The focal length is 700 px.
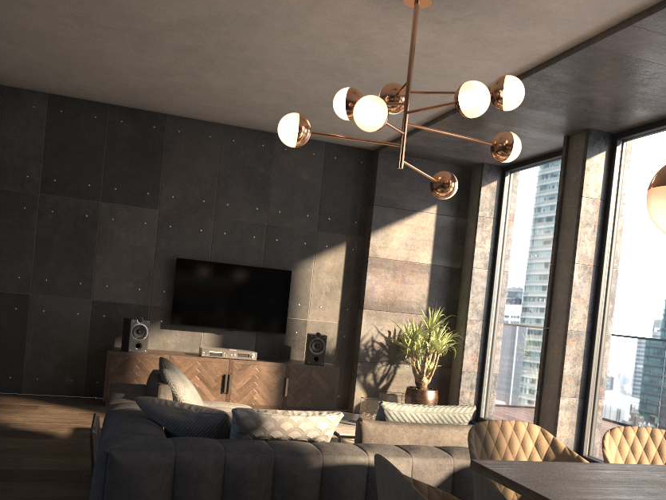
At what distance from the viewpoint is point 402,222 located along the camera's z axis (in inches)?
324

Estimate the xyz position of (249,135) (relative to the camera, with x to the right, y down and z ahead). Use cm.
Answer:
(-91, -124, 795)

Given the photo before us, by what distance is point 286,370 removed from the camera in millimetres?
7405

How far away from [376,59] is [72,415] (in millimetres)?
4037

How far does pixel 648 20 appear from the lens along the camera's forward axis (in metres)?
4.11

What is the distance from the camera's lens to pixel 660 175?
1991 millimetres

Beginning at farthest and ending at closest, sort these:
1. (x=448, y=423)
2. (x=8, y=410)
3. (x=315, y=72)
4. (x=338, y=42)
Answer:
(x=8, y=410) > (x=315, y=72) > (x=338, y=42) > (x=448, y=423)

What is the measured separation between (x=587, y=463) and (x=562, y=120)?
4423mm

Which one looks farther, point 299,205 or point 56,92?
point 299,205

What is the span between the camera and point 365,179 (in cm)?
831

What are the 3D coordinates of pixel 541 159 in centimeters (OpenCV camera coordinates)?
(220, -94, 750)

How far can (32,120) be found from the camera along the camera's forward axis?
732 centimetres

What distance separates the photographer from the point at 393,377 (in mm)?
8100

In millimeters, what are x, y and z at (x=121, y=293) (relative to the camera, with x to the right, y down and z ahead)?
(-2228, 466, 7466)

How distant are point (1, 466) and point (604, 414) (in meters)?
4.77

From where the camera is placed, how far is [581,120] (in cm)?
615

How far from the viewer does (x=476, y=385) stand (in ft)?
26.4

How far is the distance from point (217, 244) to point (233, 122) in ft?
4.30

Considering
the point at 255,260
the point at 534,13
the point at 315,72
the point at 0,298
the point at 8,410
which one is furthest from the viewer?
the point at 255,260

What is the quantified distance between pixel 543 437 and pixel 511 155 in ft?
6.97

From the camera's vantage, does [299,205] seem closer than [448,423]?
No

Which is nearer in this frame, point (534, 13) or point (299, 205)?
point (534, 13)

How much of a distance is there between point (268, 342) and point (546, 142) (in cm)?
362
